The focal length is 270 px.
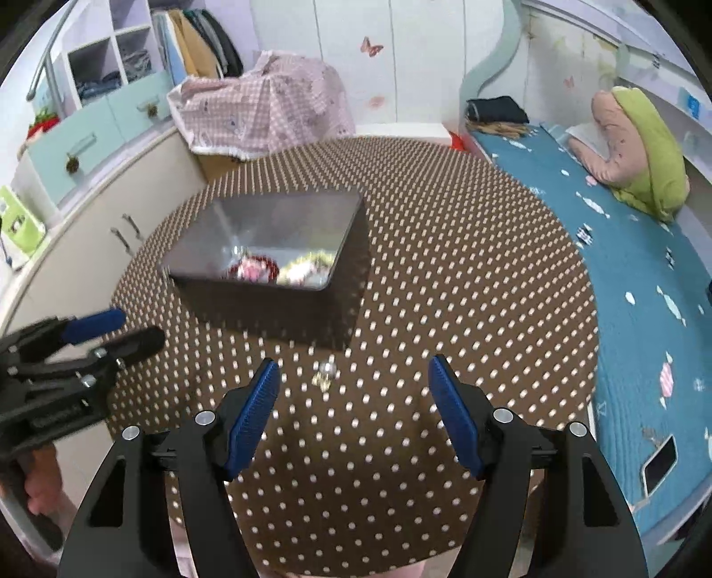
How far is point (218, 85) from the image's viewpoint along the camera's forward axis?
0.83 m

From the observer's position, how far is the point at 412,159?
1.184 feet

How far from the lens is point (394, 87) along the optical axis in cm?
123.0

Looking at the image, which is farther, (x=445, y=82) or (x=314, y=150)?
(x=445, y=82)

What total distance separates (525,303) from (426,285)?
0.09 meters

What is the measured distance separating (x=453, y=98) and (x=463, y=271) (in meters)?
1.59

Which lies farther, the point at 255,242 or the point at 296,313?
the point at 255,242

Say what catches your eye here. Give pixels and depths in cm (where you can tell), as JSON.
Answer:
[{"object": "round polka-dot table", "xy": [467, 276], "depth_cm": 21.4}, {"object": "dark red bead bracelet", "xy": [272, 262]}, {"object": "blue sheet", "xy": [623, 276]}, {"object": "grey metal tin", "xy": [209, 276]}, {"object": "pale yellow bead bracelet", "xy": [307, 260]}, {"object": "pink-green pillow", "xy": [641, 147]}]

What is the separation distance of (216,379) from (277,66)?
1547mm

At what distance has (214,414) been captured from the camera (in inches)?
2.86

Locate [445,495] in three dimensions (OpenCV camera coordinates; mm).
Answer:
(53, 113, 119)

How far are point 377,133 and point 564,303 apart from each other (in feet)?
4.69

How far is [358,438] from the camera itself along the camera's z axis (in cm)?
15.0

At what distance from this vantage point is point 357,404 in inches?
6.44

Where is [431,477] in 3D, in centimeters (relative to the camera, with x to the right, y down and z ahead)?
(4.6, 10.4, 12.8)

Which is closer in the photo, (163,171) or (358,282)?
(358,282)

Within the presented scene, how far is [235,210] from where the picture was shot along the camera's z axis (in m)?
0.23

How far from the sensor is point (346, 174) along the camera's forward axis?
34.8 centimetres
